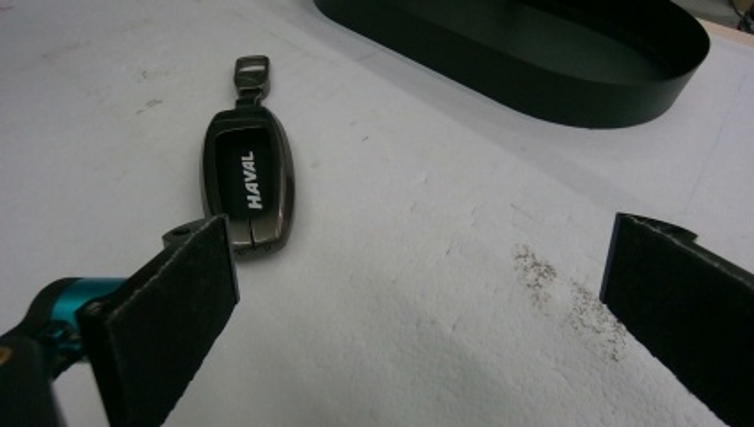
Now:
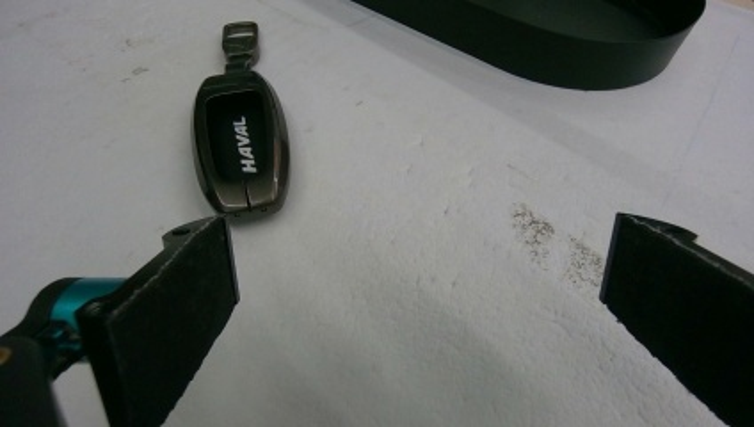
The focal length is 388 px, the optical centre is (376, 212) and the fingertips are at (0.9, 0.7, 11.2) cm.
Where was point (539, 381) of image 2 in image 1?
out of view
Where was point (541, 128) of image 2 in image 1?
[545, 167]
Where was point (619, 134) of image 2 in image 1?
[623, 174]
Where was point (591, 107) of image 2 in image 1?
[595, 146]
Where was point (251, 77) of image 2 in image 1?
[260, 112]
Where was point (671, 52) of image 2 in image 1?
[675, 93]
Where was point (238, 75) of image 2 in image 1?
[247, 110]
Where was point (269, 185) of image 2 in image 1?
[274, 223]
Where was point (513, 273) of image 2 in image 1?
[513, 317]
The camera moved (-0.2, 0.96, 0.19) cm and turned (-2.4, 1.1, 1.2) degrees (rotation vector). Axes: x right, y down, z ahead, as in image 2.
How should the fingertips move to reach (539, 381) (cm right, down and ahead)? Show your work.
In image 1: out of view, so can't triangulate
Depth ≈ 12.5 cm
Right of the camera = (x - centre x) · depth / focal length = (539 - 376) · 12.5 / 388 = 5.3 cm
Down from the camera = (y - centre y) · depth / focal length = (381 - 212) · 12.5 / 388 = 5.4 cm
From the fingertips = (right, down, depth) - fingertips = (5.3, 5.4, 12.5) - (0.9, 0.7, 11.2) = (4.4, 4.7, 1.3) cm
Between the fingers? no
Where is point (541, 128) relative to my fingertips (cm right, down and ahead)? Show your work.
In image 1: (545, 167)
Lens distortion: small
With the camera's turn undone = (545, 167) rotated by (2.4, -1.1, -1.2) degrees = (536, 147)
Disparity in y = 147 - 128 = 19 px
Pixels from centre = 147 - 212 = -65 px
Depth = (focal length · move down - pixels from centre · move ahead) / disparity = (388 · 0.96 - (-65) · 0.19) / 19 = (372.48 - (-12.35)) / 19 = 384.83 / 19 = 20.3 cm
Right of the camera = (x - centre x) · depth / focal length = (541 - 376) · 20.3 / 388 = 8.6 cm
Down from the camera = (y - centre y) · depth / focal length = (128 - 212) · 20.3 / 388 = -4.4 cm
From the fingertips = (right, down, depth) - fingertips = (8.6, -4.4, 20.3) - (0.9, 0.7, 11.2) = (7.7, -5.1, 9.1) cm
Between the fingers? no
